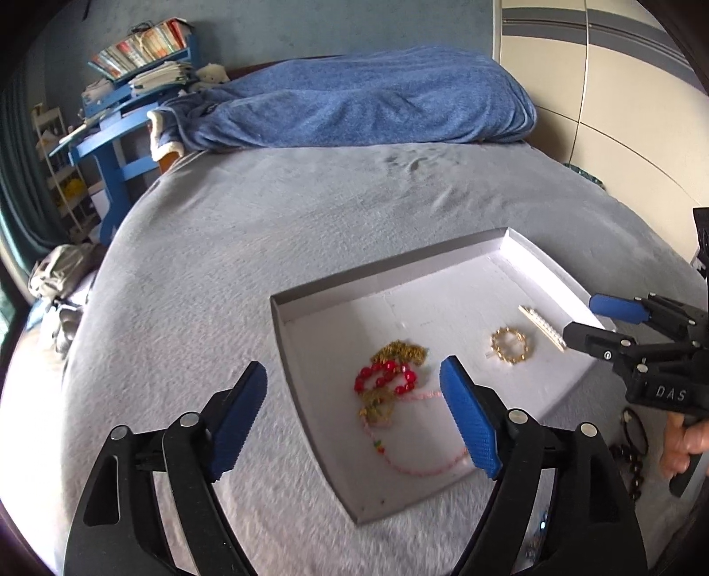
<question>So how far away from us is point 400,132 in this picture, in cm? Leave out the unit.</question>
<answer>75.7</answer>
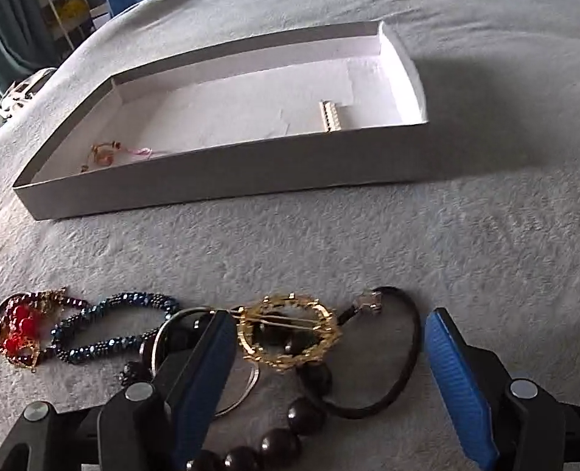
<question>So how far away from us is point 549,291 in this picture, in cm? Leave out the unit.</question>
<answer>13.4</answer>
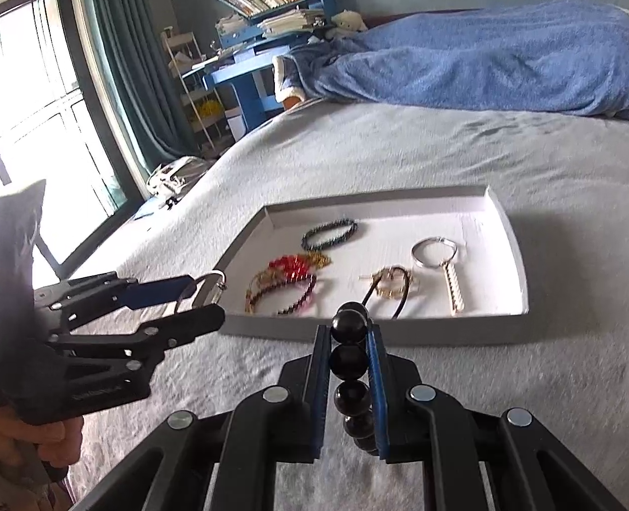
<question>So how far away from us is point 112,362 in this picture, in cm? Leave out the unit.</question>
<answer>11.6</answer>
